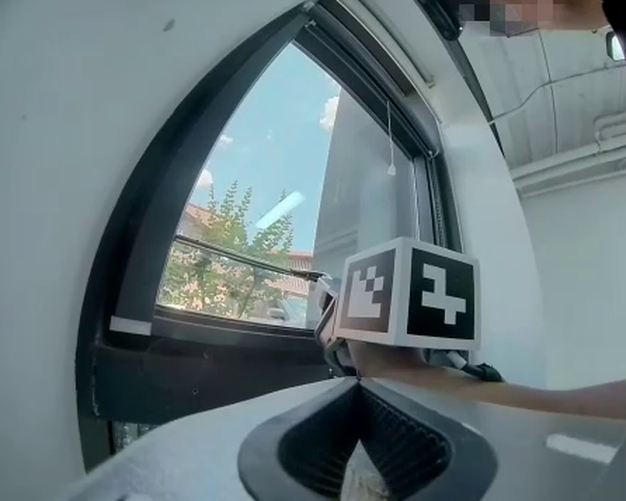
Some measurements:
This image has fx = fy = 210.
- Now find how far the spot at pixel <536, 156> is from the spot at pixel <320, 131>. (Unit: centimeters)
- The real-world distance between the spot at pixel <320, 131> and the spot at pixel <536, 156> is approximately 246.5 centimeters.
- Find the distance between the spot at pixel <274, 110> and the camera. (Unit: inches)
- In camera coordinates, the spot at pixel <274, 110> has a depth of 16.7 inches.
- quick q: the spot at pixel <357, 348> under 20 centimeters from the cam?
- yep
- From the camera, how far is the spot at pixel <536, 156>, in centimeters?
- From the viewpoint of this photo, the spot at pixel <536, 156> is 137.1 centimeters away.
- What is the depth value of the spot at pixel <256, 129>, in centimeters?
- The spot at pixel <256, 129> appears at a camera distance of 38.7 centimeters.
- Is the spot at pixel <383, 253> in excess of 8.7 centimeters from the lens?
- yep
